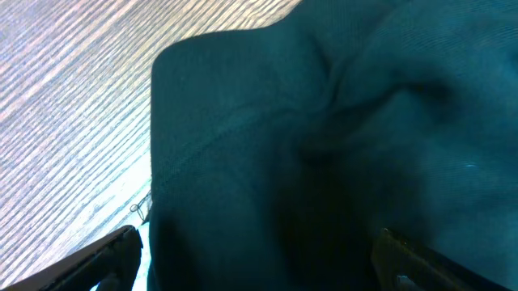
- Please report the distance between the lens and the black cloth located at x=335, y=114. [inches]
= 5.2
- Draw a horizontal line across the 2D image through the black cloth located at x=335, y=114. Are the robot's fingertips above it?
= no
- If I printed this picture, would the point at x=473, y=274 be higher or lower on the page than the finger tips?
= lower
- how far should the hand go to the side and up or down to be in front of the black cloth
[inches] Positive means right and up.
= 1.5, 1.2
